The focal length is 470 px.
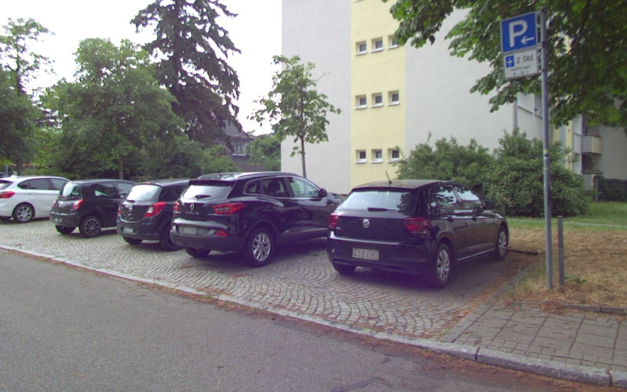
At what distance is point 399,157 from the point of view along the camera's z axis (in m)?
23.5

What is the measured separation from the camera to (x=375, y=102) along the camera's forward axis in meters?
24.5

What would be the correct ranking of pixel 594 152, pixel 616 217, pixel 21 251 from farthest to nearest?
pixel 594 152, pixel 616 217, pixel 21 251

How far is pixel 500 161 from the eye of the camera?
19189mm

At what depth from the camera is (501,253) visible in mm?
8599

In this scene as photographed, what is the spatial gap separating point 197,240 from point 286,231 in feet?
5.55

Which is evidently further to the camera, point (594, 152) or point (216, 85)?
point (216, 85)

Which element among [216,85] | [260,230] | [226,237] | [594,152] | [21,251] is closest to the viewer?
[226,237]

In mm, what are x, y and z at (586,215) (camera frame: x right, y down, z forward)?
(9289, 599, 17529)

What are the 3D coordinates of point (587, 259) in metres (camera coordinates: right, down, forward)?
(4.06, 0.91, 7.69)

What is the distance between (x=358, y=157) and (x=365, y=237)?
60.5 ft

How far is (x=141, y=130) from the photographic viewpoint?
19207 millimetres

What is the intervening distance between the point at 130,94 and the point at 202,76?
28.0m

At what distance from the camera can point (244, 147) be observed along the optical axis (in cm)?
6141

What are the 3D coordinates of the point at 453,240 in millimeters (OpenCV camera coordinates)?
(1914, 584, 6864)

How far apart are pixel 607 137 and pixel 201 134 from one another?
33549 millimetres

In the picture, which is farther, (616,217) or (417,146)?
(417,146)

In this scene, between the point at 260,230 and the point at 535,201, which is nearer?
the point at 260,230

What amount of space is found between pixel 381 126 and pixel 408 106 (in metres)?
1.64

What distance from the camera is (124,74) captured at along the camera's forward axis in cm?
1993

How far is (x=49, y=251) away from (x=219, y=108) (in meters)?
33.2

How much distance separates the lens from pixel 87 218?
11416 mm

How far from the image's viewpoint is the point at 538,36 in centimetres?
599
